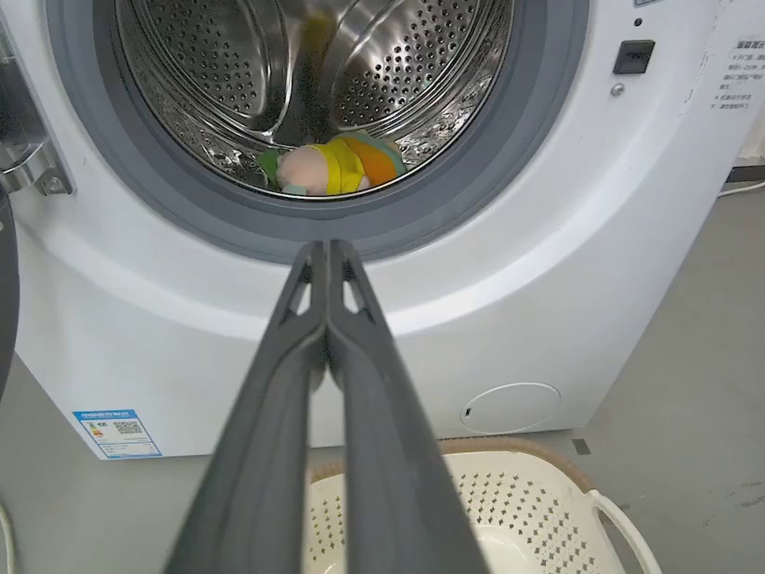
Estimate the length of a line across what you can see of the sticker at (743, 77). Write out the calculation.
Physical size ~ 4.7 cm
Endpoints: (731, 110), (758, 38)
Apparent size = sqrt((758 - 731)**2 + (110 - 38)**2) = 77 px
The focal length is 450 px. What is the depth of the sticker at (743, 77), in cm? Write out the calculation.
Depth = focal length * physical size / apparent size = 450 * 4.7 / 77 = 27.5 cm
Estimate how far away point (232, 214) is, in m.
0.391
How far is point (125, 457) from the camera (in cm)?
55.3
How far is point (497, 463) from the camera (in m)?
0.437
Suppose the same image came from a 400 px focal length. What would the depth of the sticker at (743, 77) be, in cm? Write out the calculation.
Depth = focal length * physical size / apparent size = 400 * 4.7 / 77 = 24.4 cm
